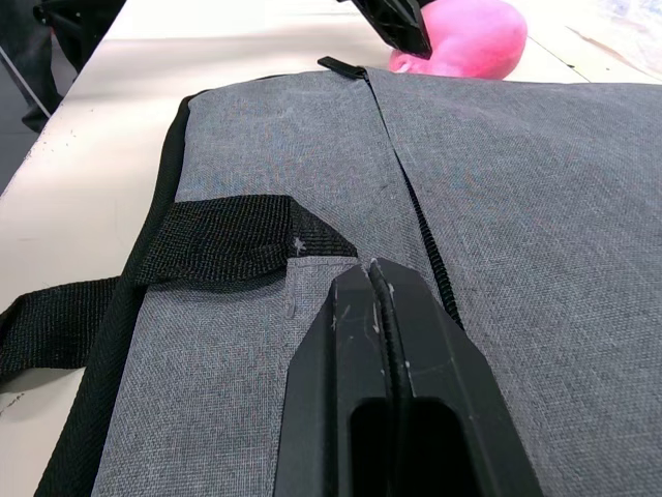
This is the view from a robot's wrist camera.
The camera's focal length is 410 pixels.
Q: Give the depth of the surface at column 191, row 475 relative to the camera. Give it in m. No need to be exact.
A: 0.08
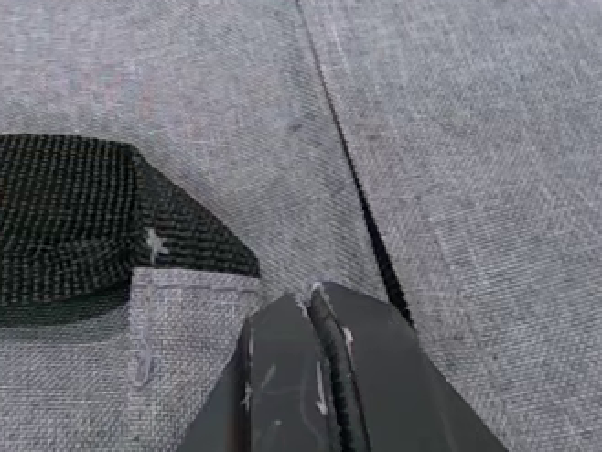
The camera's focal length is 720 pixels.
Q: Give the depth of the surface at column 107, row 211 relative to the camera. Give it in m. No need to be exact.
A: 0.11
